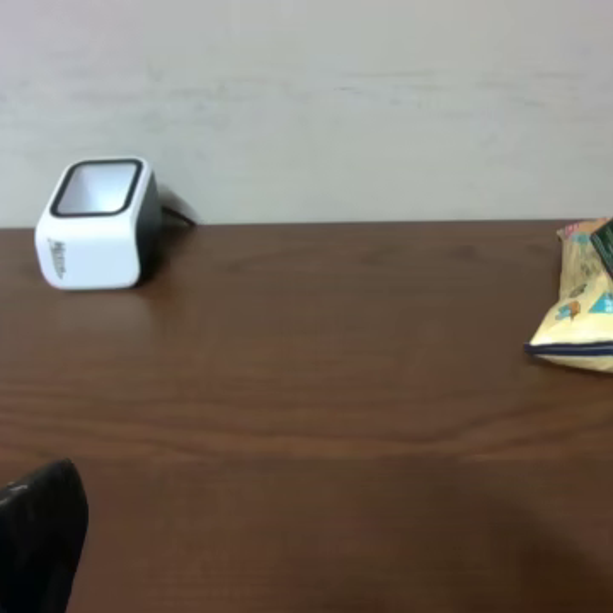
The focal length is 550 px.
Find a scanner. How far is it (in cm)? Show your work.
Position in the image: (97, 223)
Edge pixels: (38, 223), (160, 223)
Apparent size = 160 - 38 = 122 px
Actual size ≈ 10.8 cm
Distance from the camera = focal length × actual size / apparent size = 550 × 10.8 / 122 = 48.7 cm
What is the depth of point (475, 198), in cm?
61.2
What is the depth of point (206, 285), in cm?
50.7
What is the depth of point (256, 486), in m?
0.307
